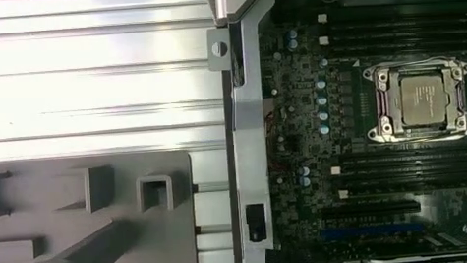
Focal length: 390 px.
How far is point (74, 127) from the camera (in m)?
0.373
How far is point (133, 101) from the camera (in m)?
0.374
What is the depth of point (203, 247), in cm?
37.0
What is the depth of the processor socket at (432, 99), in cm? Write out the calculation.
True span: about 8.3 cm
Edge pixels: (377, 104), (465, 97)
Span in pixels = sqrt((465 - 377)^2 + (104 - 97)^2) = 88 px
Depth = focal length * true span / span in pixels = 390 * 8.3 / 88 = 36.8 cm
